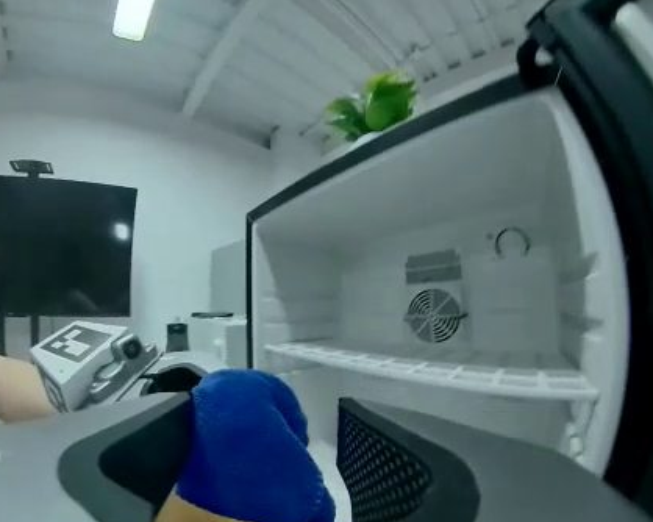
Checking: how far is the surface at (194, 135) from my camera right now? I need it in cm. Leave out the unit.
180.6
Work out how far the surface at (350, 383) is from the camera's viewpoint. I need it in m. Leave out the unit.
0.449
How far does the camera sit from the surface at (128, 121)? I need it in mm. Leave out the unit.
1356
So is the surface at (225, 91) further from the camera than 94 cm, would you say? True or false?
True
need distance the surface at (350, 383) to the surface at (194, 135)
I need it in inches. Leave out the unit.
90.7
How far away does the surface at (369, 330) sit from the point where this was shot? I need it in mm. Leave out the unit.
442
